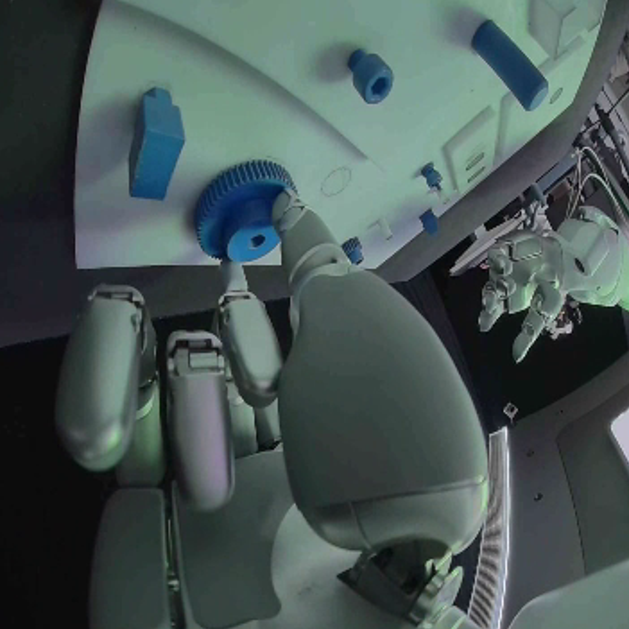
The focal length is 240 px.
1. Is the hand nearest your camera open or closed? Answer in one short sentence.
Its thumb and a finger are closed on an object.
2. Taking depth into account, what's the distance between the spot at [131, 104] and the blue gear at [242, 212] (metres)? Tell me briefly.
Looks like 0.066 metres.
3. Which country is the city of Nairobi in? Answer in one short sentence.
Nairobi is in Kenya.
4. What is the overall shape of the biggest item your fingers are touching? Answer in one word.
Round
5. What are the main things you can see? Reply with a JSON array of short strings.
["large blue gear", "blue rectangular block", "blue cylinder", "small blue parts", "pale board", "robot hand in the foreground", "second robot hand"]
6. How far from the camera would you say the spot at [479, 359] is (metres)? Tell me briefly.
Maybe 2.472 metres.
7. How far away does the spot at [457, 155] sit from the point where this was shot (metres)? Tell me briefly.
I'd say 0.176 metres.
